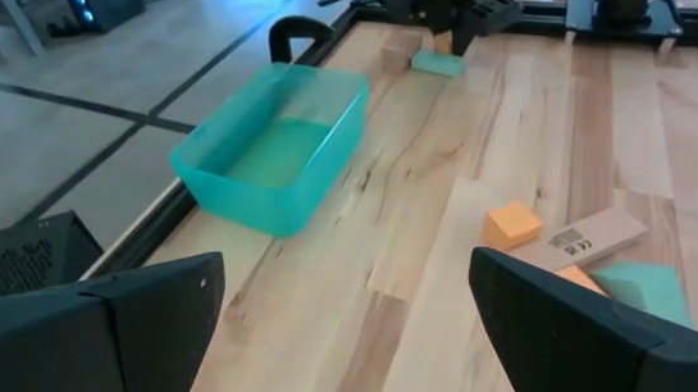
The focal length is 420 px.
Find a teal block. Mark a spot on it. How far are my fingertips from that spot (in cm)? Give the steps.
Where the fingertips would meet: at (347, 269), depth ≈ 11.0 cm
Teal block: at (446, 64), depth ≈ 52.5 cm
Forward = object depth − fingertip depth = 52.5 − 11.0 = 41.5 cm
Right of the fingertips ≈ 16.4 cm
Down from the fingertips ≈ -18.6 cm
Straight-line distance = √(forward² + right² + down²) = √(41.5² + 16.4² + (-18.6)²) = 48.3 cm
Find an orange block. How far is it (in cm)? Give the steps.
Pixel: (511, 229)
Opposite edges: (483, 236), (534, 216)
Size in the image = √((534 − 483)² + (236 − 216)²) = 55 px
Actual size ≈ 4.1 cm
Depth = focal length × actual size / size in the image = 420 × 4.1 / 55 = 31.3 cm
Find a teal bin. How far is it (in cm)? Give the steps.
Pixel: (260, 159)
Opposite edges: (211, 212), (363, 74)
Size in the image = √((363 − 211)² + (212 − 74)²) = 205 px
Actual size ≈ 20.6 cm
Depth = focal length × actual size / size in the image = 420 × 20.6 / 205 = 42.2 cm
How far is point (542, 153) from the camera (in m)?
0.412
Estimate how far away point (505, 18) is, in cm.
44.9
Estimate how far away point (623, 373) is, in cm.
6.1
